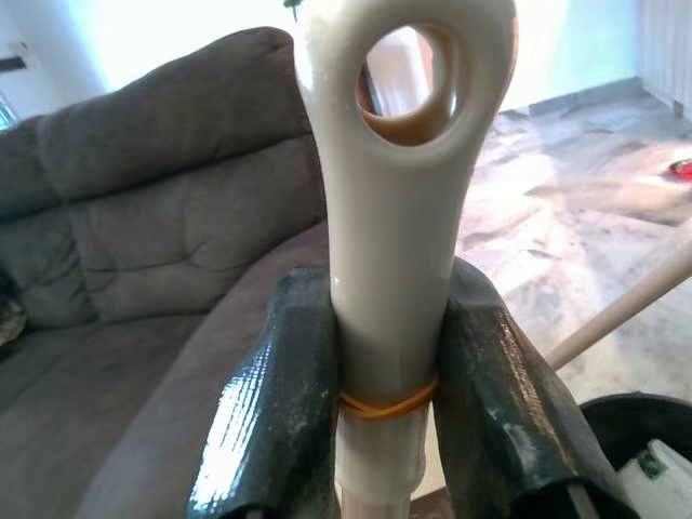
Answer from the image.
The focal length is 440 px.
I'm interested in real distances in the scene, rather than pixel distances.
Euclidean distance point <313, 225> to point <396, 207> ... 85.3 cm
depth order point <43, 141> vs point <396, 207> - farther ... point <43, 141>
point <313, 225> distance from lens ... 90.9 cm
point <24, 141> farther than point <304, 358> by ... 98.1 cm
